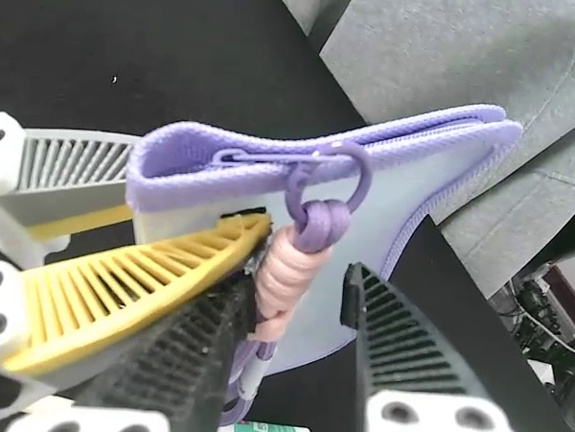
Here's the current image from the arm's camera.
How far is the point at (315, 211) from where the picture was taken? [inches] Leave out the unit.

4.7

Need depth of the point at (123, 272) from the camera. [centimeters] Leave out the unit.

11.7

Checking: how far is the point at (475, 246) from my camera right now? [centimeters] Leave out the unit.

54.2

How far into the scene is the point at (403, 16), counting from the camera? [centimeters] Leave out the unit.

46.1

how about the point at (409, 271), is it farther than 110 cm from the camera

no

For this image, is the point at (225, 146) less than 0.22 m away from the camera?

yes

